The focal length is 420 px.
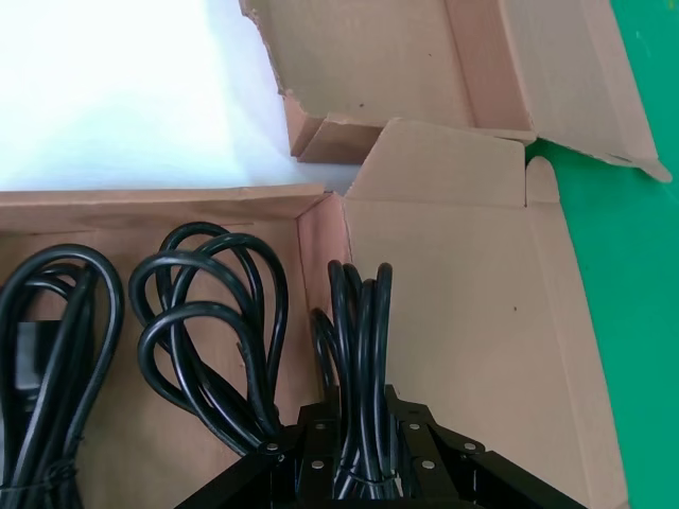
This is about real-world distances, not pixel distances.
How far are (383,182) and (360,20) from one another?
6.88 inches

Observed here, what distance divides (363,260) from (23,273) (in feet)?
0.55

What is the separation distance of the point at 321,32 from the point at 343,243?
0.613ft

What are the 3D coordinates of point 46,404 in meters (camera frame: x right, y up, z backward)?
(-0.132, -0.066, -0.183)

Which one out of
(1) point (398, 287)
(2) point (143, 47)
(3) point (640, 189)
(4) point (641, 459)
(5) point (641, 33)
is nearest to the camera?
(1) point (398, 287)

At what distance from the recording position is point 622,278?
0.37 m

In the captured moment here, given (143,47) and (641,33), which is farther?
(641,33)

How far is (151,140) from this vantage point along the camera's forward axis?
253 mm

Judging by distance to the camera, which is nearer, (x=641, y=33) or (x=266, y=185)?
(x=266, y=185)

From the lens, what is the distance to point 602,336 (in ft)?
1.14

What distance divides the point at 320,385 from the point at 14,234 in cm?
18.4

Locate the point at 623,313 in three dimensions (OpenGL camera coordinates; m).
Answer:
(0.249, -0.050, -0.363)

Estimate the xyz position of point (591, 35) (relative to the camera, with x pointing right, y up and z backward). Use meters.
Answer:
(0.270, 0.240, -0.444)

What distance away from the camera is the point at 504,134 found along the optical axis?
0.30m

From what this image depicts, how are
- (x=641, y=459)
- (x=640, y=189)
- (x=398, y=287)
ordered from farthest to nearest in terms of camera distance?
(x=640, y=189), (x=641, y=459), (x=398, y=287)

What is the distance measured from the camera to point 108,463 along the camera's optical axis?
20.5cm

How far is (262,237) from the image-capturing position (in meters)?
0.26

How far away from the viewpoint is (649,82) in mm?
472

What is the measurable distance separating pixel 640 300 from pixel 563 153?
0.499 ft

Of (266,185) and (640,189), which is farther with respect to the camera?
(640,189)

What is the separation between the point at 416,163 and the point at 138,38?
7.68 inches

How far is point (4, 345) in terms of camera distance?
187mm

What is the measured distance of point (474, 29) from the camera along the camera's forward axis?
360 millimetres
